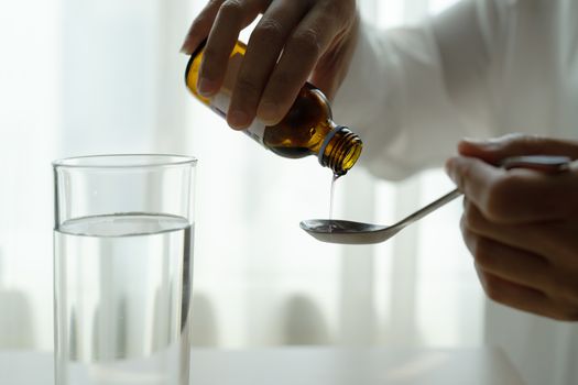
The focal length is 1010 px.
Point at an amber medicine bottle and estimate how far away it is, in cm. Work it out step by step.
Pixel: (295, 123)
Edge pixels: (187, 66), (357, 158)
Size in the image = sqrt((357 - 187)^2 + (158 - 66)^2) = 193 px
Actual size ≈ 10.9 cm
Distance = focal length * actual size / size in the image = 1010 * 10.9 / 193 = 57.0 cm
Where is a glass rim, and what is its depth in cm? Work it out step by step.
Pixel: (121, 165)
Edge pixels: (52, 163), (196, 160)
Size in the image = sqrt((196 - 52)^2 + (163 - 160)^2) = 144 px
Actual size ≈ 6.8 cm
Distance = focal length * actual size / size in the image = 1010 * 6.8 / 144 = 47.7 cm
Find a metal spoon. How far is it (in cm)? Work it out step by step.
Pixel: (388, 232)
Edge pixels: (317, 239), (568, 157)
Size in the image = sqrt((568 - 317)^2 + (239 - 157)^2) = 264 px
Actual size ≈ 14.1 cm
Distance = focal length * actual size / size in the image = 1010 * 14.1 / 264 = 53.9 cm
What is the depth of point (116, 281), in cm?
45.1
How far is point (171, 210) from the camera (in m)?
0.46
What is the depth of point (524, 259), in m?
0.52
